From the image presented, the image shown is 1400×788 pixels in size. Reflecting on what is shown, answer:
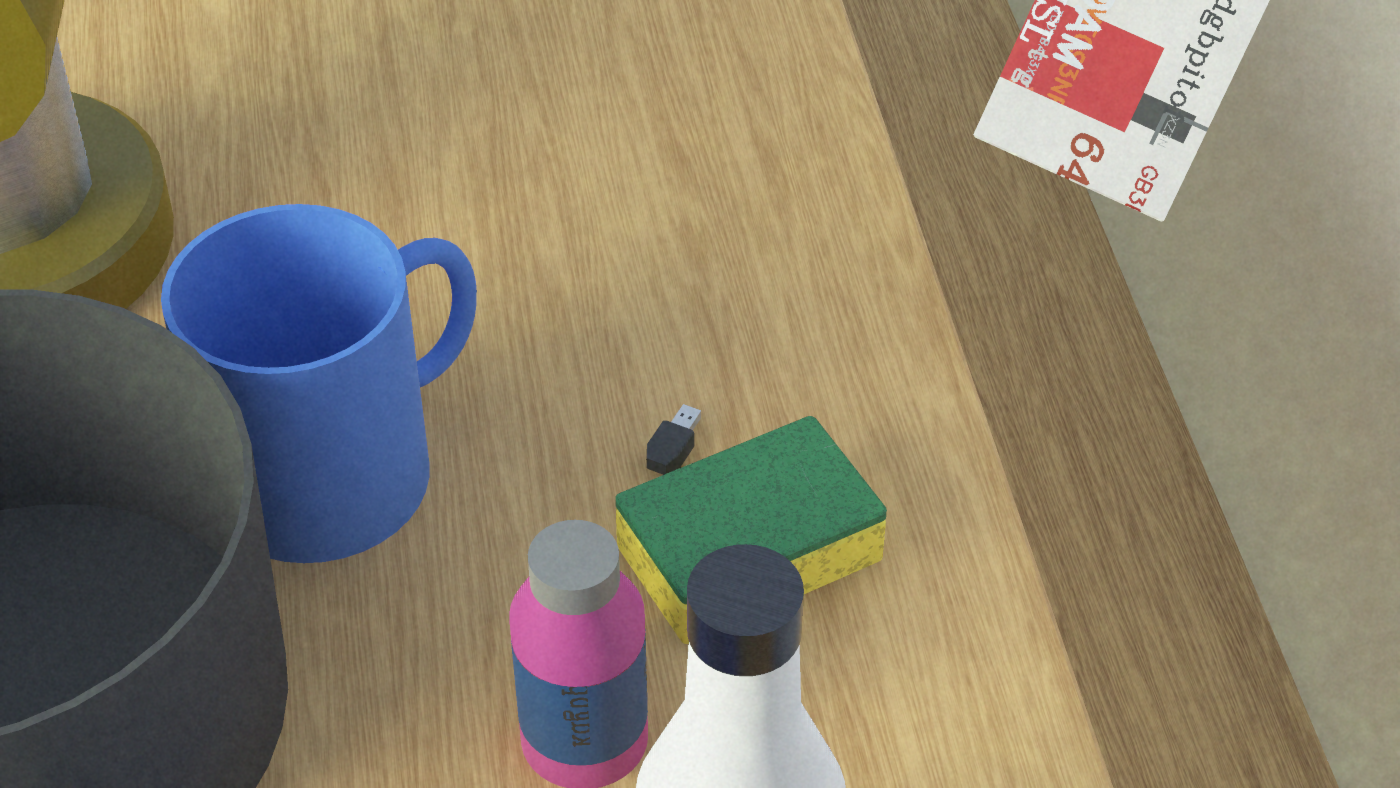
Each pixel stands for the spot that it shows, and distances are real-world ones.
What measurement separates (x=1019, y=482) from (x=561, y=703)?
38.88 inches

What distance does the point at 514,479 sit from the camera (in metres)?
0.943

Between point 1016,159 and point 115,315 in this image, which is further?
point 1016,159

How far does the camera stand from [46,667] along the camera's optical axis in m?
0.875

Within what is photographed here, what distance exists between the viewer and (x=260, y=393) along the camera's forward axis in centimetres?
84.5

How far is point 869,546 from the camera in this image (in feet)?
2.958

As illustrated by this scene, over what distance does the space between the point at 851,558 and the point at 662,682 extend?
87 mm

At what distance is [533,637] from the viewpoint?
79.3cm

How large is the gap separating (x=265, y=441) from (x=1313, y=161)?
0.834 meters

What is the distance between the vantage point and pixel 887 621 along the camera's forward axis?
89.5cm

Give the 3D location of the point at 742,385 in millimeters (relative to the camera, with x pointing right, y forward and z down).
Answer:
(17, 978, -3)

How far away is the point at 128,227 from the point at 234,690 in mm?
268

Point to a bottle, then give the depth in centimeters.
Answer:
[579,659], 79.1 centimeters

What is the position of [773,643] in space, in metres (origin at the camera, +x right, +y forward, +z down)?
(0.019, 0.606, 0.063)

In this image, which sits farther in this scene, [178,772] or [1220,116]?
[1220,116]

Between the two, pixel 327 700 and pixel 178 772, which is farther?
pixel 327 700

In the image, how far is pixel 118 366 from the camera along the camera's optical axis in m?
0.865

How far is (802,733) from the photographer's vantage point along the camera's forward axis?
64.9cm

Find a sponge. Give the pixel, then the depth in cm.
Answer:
(752,504), 89.4 cm
